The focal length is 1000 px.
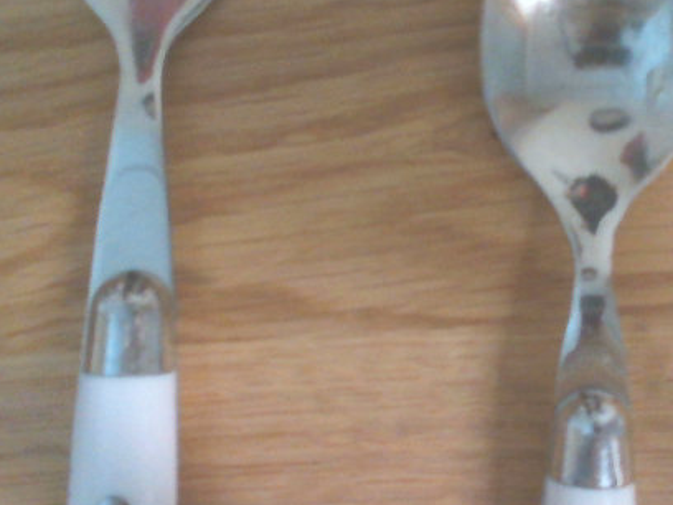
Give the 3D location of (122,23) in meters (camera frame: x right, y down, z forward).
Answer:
(-0.031, -0.033, 0.145)

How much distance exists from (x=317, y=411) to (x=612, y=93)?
2.49 inches

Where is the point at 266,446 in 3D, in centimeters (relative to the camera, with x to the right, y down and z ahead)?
(-1.0, 2.9, 15.2)

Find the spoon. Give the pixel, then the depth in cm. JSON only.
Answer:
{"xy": [602, 22], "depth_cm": 13.2}

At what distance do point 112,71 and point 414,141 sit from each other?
0.046 m

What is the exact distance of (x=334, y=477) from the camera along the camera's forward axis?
0.152m

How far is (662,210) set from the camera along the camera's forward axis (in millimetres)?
148

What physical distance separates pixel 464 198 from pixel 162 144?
45 mm

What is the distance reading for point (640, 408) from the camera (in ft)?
0.490

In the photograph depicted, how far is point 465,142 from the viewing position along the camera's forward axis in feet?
0.487

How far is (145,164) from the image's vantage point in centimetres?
14.3

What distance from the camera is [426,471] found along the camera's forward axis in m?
0.151

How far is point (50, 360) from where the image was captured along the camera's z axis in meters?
0.152

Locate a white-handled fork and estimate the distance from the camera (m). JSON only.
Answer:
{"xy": [127, 238], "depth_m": 0.143}

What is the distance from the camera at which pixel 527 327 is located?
15.0 centimetres

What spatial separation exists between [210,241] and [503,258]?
0.044 metres
